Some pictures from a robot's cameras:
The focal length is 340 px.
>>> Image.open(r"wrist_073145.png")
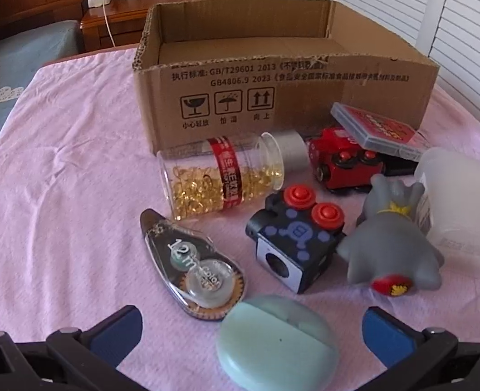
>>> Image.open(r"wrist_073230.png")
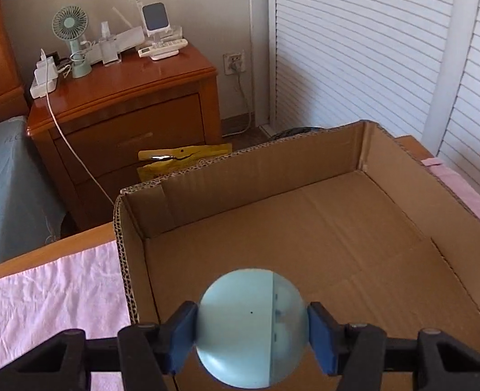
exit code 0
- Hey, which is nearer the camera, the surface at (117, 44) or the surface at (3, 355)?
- The surface at (3, 355)
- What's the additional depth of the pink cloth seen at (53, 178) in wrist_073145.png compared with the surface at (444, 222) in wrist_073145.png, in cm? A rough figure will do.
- Around 7 cm
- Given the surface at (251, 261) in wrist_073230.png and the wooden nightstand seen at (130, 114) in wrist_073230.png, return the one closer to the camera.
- The surface at (251, 261) in wrist_073230.png
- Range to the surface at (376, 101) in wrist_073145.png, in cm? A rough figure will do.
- Around 26 cm
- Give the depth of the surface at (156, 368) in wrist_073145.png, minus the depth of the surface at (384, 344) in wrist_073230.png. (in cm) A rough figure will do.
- 7 cm
